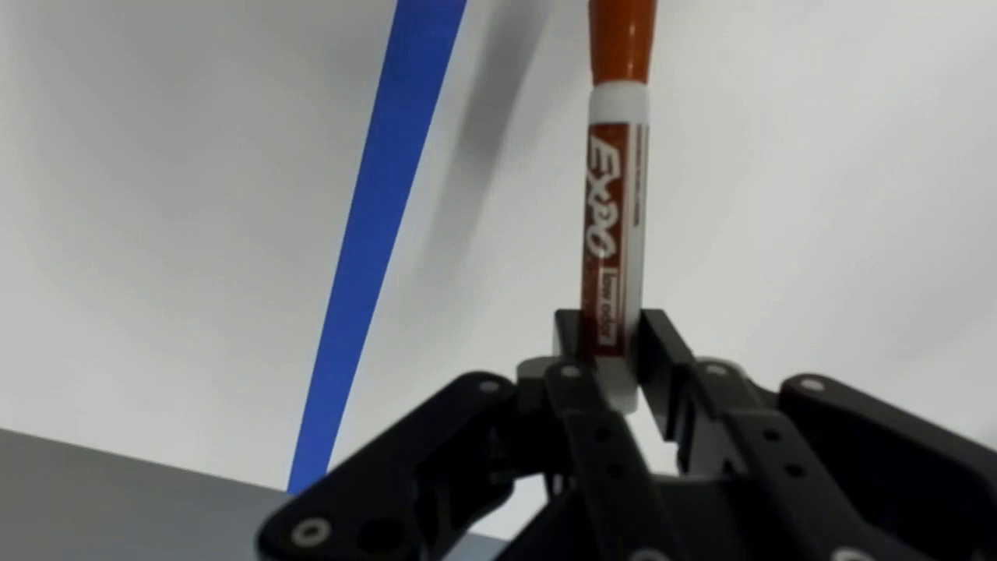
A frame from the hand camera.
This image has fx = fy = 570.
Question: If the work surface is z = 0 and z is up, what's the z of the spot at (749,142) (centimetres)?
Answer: 0.0 cm

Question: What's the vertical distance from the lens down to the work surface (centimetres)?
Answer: 23.1 cm

